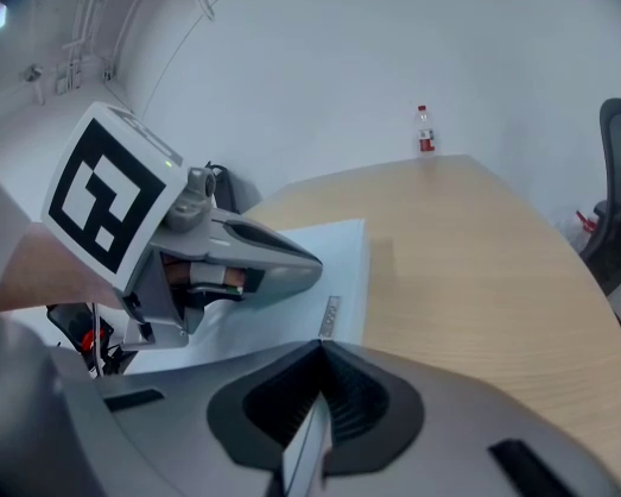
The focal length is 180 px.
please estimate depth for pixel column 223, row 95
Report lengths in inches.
35.1 in

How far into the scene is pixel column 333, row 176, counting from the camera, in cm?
86.2 cm

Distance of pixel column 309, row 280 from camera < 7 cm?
no

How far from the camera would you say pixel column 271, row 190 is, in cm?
119.8 cm

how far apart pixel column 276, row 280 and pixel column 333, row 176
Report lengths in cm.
84.1 cm

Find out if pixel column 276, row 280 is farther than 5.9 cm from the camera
yes

